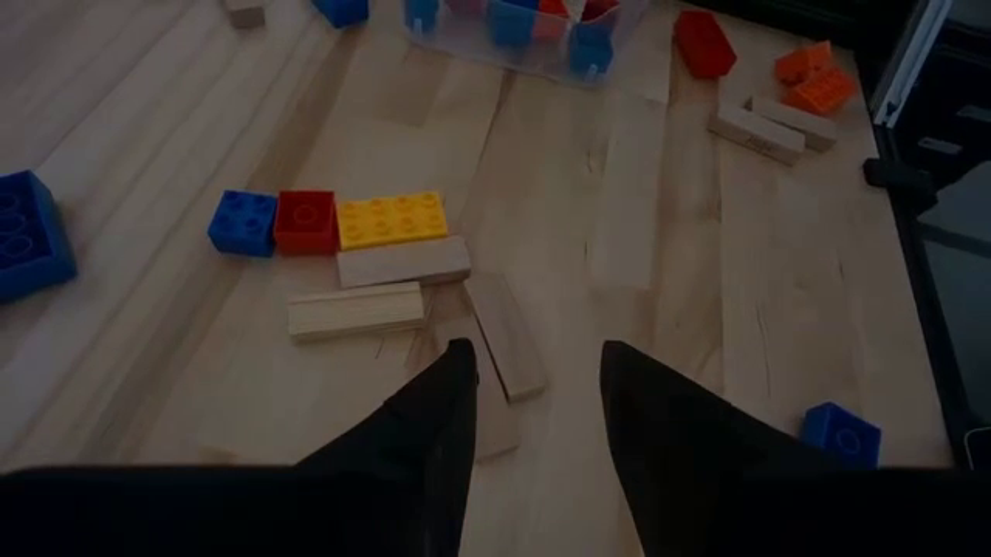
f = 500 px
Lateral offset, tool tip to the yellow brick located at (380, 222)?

left 82 millimeters

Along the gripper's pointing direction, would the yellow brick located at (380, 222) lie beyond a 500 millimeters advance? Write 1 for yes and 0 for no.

0

